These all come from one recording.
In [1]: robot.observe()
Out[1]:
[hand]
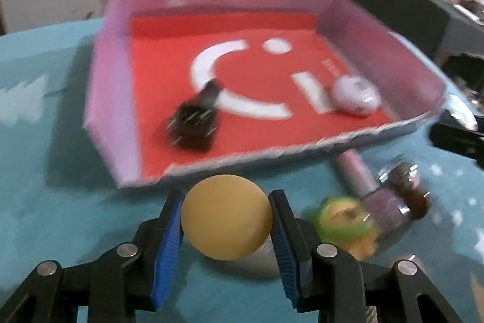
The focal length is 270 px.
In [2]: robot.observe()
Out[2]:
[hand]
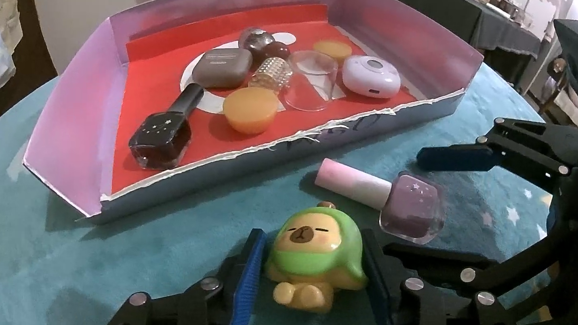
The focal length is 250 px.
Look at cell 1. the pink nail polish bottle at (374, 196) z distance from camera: 172 millimetres
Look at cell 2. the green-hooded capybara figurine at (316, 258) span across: 40 millimetres
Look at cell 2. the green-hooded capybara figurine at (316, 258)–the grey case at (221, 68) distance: 167 millimetres
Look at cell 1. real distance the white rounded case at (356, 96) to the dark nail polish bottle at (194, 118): 158 millimetres
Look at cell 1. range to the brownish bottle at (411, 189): 178 millimetres
